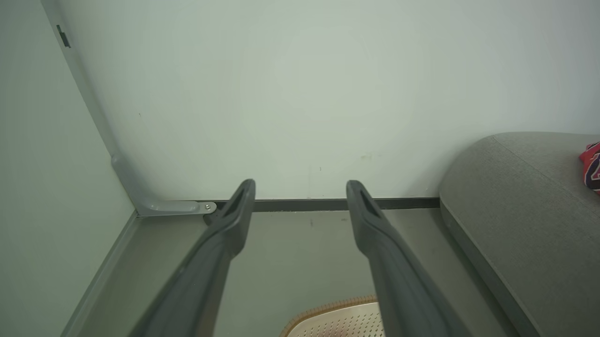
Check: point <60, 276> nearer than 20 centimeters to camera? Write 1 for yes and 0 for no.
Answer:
0
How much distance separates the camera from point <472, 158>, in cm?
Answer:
~58.1 centimeters.
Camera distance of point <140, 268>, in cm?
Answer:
~56.2 centimeters.
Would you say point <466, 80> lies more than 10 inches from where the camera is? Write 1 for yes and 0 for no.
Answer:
1
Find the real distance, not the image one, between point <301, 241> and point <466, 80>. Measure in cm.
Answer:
~58.9 centimeters.
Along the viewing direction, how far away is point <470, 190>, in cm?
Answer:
~57.3 centimeters.
